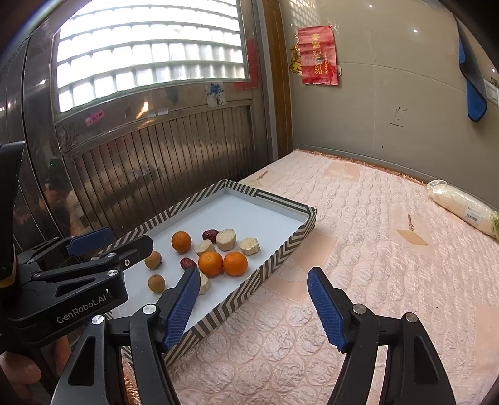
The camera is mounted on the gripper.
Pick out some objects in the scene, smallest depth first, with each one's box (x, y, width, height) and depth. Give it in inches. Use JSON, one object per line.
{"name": "striped cardboard tray", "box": [105, 179, 211, 186], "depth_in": 6.9}
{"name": "beige cylindrical chunk", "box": [199, 271, 11, 24], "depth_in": 8.9}
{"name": "small orange fruit", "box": [223, 252, 25, 24], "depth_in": 9.3}
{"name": "small orange fruit", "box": [198, 251, 26, 26], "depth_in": 9.3}
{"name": "dried red date", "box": [180, 257, 17, 14], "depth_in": 9.9}
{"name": "beige cylindrical chunk", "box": [240, 238, 20, 17], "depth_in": 10.5}
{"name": "beige cylindrical chunk", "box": [195, 240, 20, 16], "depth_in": 10.6}
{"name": "small orange fruit", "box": [171, 231, 21, 23], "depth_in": 10.8}
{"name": "beige cylindrical chunk", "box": [216, 229, 20, 22], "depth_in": 11.0}
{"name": "dried red date", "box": [202, 229, 17, 15], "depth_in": 11.6}

